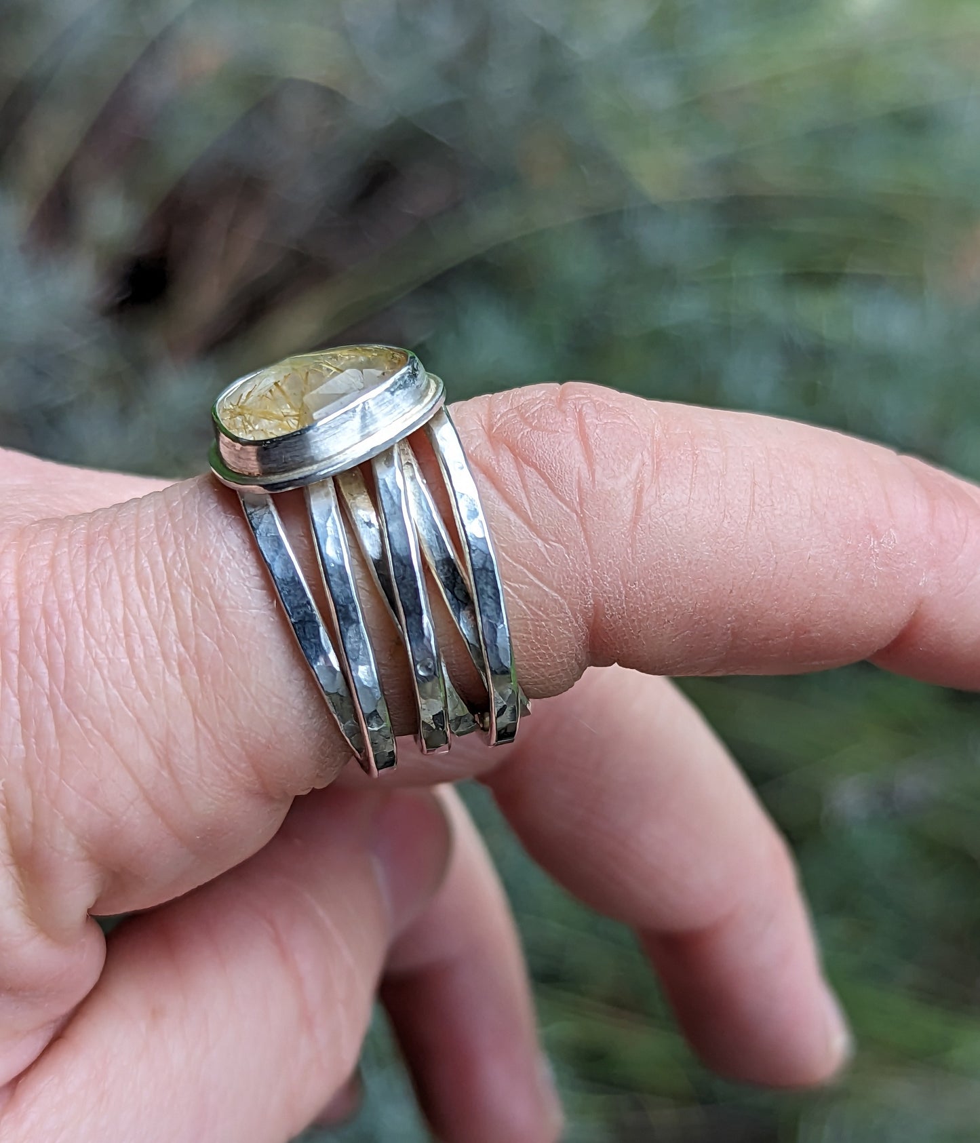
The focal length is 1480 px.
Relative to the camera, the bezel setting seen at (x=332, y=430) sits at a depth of 0.087 m.
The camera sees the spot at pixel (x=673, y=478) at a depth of 0.099 m.
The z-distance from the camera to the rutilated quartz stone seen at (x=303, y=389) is 0.094 m.
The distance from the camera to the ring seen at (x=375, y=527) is 0.090 m.
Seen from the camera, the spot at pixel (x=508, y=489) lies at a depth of 0.096 m.
